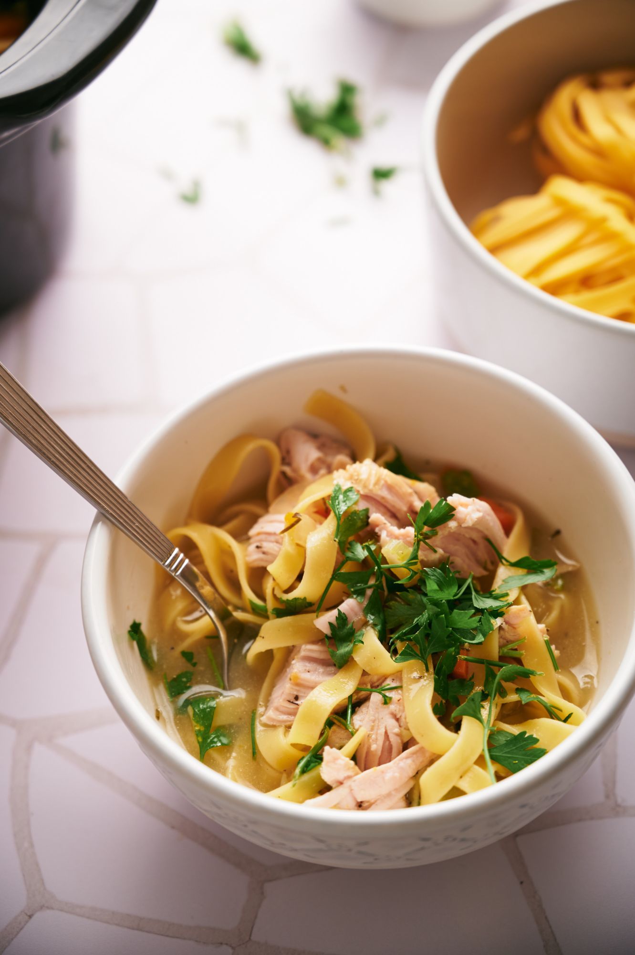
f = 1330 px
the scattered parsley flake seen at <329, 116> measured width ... 2.8 centimetres.
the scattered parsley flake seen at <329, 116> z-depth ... 53.1 centimetres.
